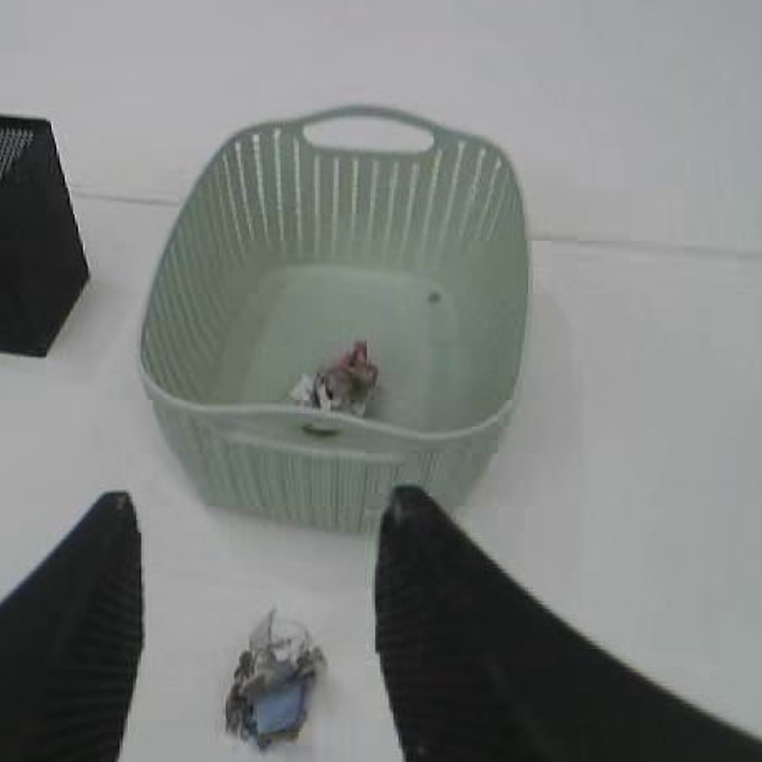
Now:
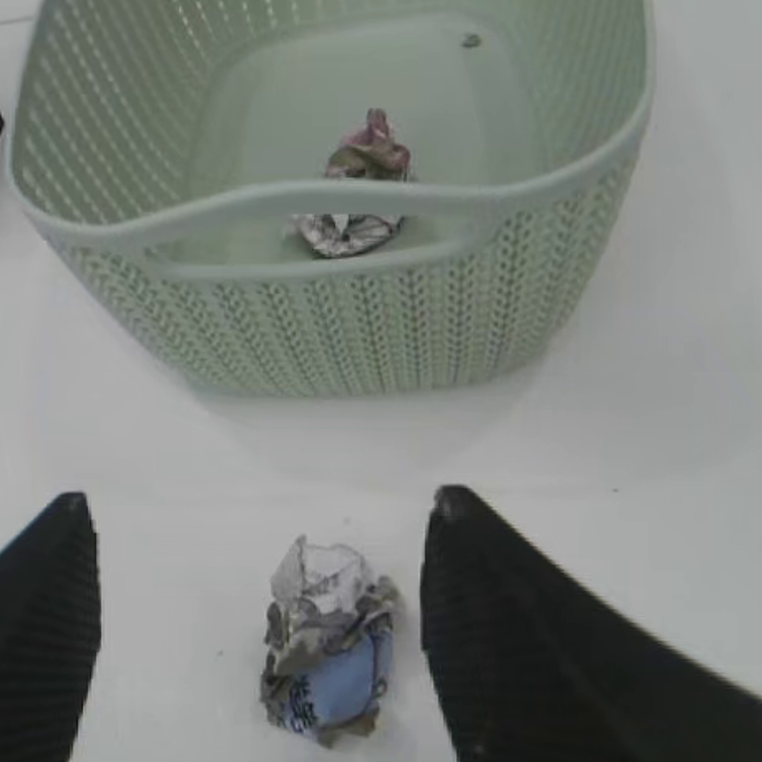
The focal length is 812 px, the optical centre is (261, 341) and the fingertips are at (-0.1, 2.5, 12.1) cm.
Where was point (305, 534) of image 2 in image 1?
[275, 609]
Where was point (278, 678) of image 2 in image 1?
[240, 698]
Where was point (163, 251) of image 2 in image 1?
[226, 424]
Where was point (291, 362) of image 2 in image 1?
[281, 501]
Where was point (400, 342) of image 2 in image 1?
[353, 505]
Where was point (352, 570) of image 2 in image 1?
[300, 637]
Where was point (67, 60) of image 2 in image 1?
[171, 279]
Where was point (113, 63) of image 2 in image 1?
[194, 278]
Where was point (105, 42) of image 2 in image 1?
[193, 265]
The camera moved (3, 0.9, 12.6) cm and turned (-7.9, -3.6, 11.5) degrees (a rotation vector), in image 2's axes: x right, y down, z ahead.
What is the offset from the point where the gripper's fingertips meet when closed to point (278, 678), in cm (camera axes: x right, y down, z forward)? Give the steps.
Same point in image 1: (240, 698)
Lens distortion: small
Without the rotation = (240, 698) rotated by (7.9, 3.6, -11.5) degrees = (348, 565)
Shift in y = 565 - 678 = -113 px
Pixels from centre = 565 - 341 = 224 px
Depth = (focal length * move down - pixels from centre * move ahead) / shift = (812 * 0.9 - 224 * 12.6) / (-113) = (730.8 - 2822.4) / (-113) = -2091.6 / (-113) = 18.5 cm
Right of the camera = (x - centre x) * depth / focal length = (278 - 261) * 18.5 / 812 = 0.4 cm
Down from the camera = (y - centre y) * depth / focal length = (678 - 341) * 18.5 / 812 = 7.7 cm
Offset = (right, down, depth) - fingertips = (0.4, 7.7, 18.5) - (-0.1, 2.5, 12.1) = (0.5, 5.2, 6.4) cm
If I closed now, would that point be between the fingertips? no
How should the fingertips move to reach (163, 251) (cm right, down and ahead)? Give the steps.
Same point in image 1: (226, 424)
Lens distortion: small
Without the rotation = (226, 424) rotated by (7.9, 3.6, -11.5) degrees = (283, 313)
Shift in x = 283 - 163 = 120 px
Pixels from centre = 283 - 261 = 22 px
Depth = (focal length * move right - pixels from centre * move ahead) / shift = (812 * 3 - 22 * 12.6) / 120 = (2436 - 277.2) / 120 = 2158.8 / 120 = 18.0 cm
Right of the camera = (x - centre x) * depth / focal length = (163 - 261) * 18.0 / 812 = -2.2 cm
Down from the camera = (y - centre y) * depth / focal length = (251 - 341) * 18.0 / 812 = -2.0 cm
Offset = (right, down, depth) - fingertips = (-2.2, -2.0, 18.0) - (-0.1, 2.5, 12.1) = (-2.1, -4.5, 5.9) cm
If I closed now, would that point be between the fingertips? no
